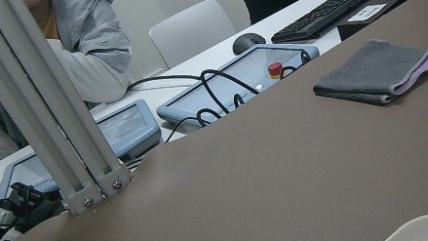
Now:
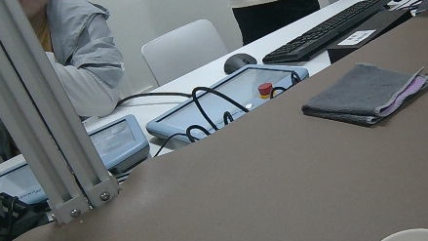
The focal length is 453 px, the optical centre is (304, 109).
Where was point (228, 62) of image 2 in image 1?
[236, 43]
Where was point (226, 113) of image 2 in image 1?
[236, 96]
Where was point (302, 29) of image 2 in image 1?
[310, 6]
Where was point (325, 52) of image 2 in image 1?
[334, 28]
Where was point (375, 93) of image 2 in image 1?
[389, 70]
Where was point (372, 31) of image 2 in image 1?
[383, 5]
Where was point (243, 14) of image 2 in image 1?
out of view
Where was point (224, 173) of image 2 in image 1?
[236, 158]
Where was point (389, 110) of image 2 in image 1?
[404, 88]
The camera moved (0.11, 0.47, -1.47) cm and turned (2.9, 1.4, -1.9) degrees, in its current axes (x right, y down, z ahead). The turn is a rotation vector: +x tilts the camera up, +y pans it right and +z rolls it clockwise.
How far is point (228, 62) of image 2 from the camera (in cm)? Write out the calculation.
Match in image 1: (236, 43)
Lens distortion: small
Without the rotation = (236, 43) rotated by (-2.9, -1.4, 1.9) degrees = (227, 64)
Parallax in y = 64 - 62 = 2 px, too small to triangulate
Depth by eye: about 117.8 cm
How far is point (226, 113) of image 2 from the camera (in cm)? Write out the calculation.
Match in image 1: (236, 96)
Lens distortion: small
Without the rotation = (236, 96) rotated by (-2.9, -1.4, 1.9) degrees = (225, 116)
Parallax in y = 116 - 113 = 3 px, too small to triangulate
Depth by eye: about 69.5 cm
